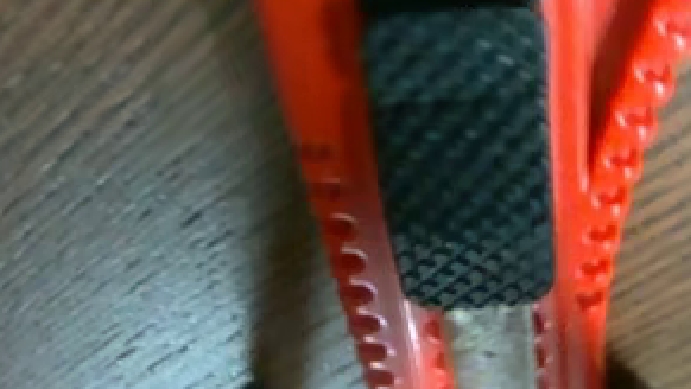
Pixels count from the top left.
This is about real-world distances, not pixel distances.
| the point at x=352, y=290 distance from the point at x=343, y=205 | 11 mm |
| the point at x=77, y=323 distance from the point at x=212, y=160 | 30 mm |
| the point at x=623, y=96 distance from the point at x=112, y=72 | 45 mm |
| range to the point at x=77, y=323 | 95 mm |
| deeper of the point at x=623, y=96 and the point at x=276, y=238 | the point at x=276, y=238 |
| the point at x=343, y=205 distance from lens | 67 mm |
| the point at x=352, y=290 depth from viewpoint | 74 mm |
